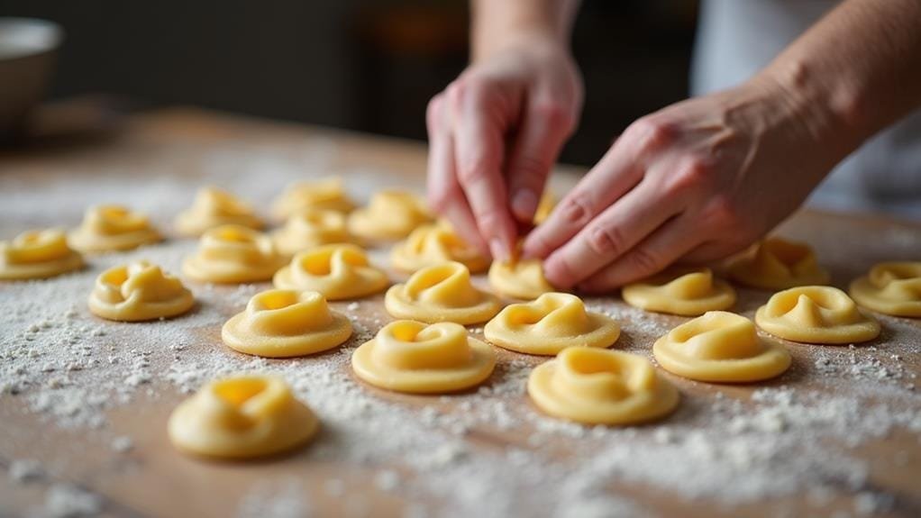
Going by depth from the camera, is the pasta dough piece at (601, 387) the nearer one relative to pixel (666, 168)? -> yes
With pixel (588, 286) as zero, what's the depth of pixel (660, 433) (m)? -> -0.126 m
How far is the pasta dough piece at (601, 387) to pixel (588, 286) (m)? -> 0.120 m
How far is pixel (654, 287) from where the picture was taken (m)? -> 0.617 m
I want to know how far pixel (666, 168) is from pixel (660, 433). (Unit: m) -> 0.134 m
